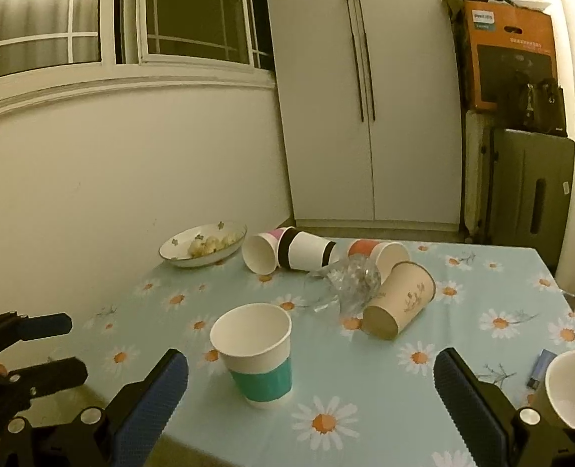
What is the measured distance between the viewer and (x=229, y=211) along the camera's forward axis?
4.535 feet

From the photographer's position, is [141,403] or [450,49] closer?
[141,403]

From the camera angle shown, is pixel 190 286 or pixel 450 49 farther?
pixel 450 49

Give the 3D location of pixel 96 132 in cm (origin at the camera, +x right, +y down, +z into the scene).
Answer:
(-54.7, -30.3, 72.1)

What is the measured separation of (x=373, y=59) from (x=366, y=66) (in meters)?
0.06

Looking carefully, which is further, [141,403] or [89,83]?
[89,83]

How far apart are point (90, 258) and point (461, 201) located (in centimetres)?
171.5

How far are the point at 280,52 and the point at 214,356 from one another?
1.71 m

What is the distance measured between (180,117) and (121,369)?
0.94m

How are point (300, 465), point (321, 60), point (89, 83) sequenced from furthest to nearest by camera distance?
point (321, 60) → point (89, 83) → point (300, 465)

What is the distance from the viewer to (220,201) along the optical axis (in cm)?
131.4

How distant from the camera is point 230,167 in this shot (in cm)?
136.9

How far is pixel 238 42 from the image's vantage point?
1388mm

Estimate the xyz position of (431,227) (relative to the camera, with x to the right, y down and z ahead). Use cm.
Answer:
(82.4, -5.1, 162.0)

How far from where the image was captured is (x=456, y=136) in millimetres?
1379

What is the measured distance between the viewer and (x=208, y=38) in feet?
3.88

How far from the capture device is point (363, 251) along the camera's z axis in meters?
0.44

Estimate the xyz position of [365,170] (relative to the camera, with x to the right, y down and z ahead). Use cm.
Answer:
(42.9, -36.0, 165.8)

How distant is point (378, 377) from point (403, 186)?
1.49 meters

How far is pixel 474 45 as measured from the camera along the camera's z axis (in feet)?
3.10

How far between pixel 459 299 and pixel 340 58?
1.50 m

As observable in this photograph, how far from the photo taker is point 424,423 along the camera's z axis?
21.9cm

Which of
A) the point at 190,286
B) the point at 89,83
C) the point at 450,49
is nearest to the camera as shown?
the point at 190,286
